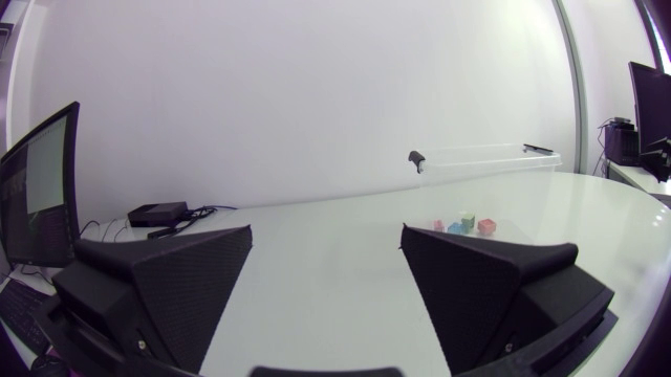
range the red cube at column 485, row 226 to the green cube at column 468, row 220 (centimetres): 4.2
